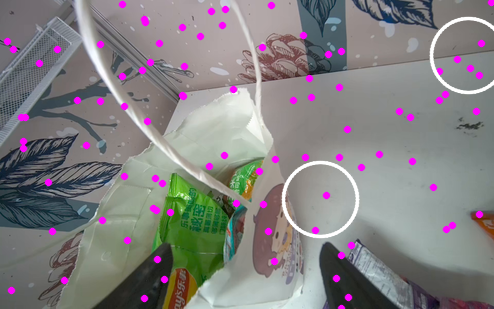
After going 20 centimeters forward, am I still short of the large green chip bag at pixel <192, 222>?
no
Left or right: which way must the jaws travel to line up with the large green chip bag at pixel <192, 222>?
left
